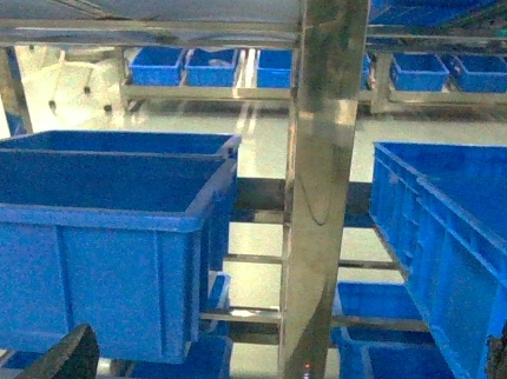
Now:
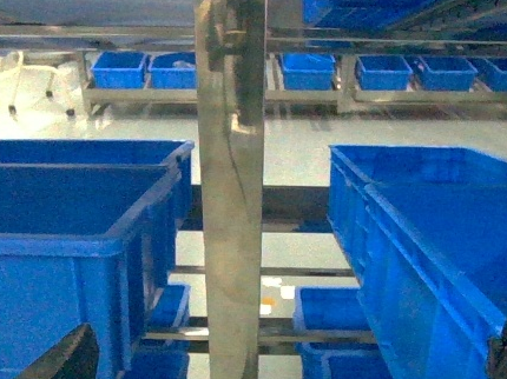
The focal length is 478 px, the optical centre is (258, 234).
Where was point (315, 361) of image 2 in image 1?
[354, 352]
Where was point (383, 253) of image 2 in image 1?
[436, 242]
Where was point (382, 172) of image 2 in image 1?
[426, 169]
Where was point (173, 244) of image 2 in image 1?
[228, 231]
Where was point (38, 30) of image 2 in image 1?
[119, 24]
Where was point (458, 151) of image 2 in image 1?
[502, 150]
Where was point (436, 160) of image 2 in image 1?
[480, 159]
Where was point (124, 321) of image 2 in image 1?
[194, 295]
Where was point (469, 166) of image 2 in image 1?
out of view
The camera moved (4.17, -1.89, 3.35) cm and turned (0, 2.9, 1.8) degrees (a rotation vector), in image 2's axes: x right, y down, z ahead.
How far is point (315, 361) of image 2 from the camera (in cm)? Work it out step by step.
In image 1: (354, 352)
Lens distortion: small
Without the rotation = (354, 352) rotated by (0, -2.9, -1.8) degrees = (333, 348)
Parallax in x = 333 − 315 = 18 px
Pixels from centre = 333 − 258 = 75 px
Depth = (focal length × move right − pixels from centre × move ahead) / parallax = (478 × 4.17 − 75 × 3.35) / 18 = (1993.26 − 251.25) / 18 = 1742.01 / 18 = 96.8 cm
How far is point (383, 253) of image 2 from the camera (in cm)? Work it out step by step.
In image 1: (436, 242)
Lens distortion: small
Without the rotation = (436, 242) rotated by (0, -2.9, -1.8) degrees = (409, 237)
Parallax in x = 409 − 383 = 26 px
Pixels from centre = 409 − 258 = 151 px
Depth = (focal length × move right − pixels from centre × move ahead) / parallax = (478 × 4.17 − 151 × 3.35) / 26 = (1993.26 − 505.85) / 26 = 1487.41 / 26 = 57.2 cm
